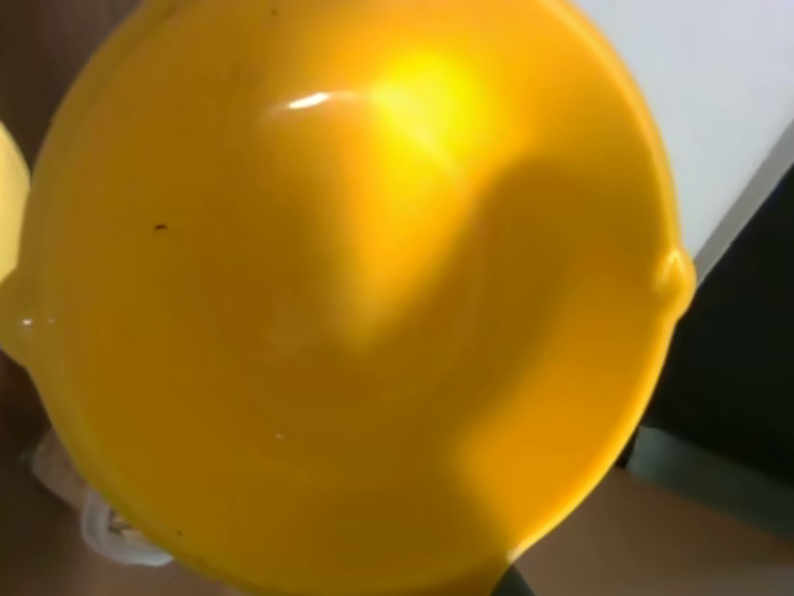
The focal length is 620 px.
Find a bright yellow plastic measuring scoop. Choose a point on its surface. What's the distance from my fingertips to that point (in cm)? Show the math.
Where the fingertips would meet: pixel (396, 564), depth ≈ 9.5 cm
Bright yellow plastic measuring scoop: pixel (342, 287), depth ≈ 8.6 cm
Ahead = object depth - fingertip depth = 8.6 - 9.5 = -0.9 cm
Right of the fingertips ≈ -0.7 cm
Down from the fingertips ≈ -4.2 cm
Distance = √(ahead² + right² + down²) = √((-0.9)² + (-0.7)² + (-4.2)²) = 4.4 cm
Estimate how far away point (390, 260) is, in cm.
8.5
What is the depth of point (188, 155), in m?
0.078
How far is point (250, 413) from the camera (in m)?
0.085
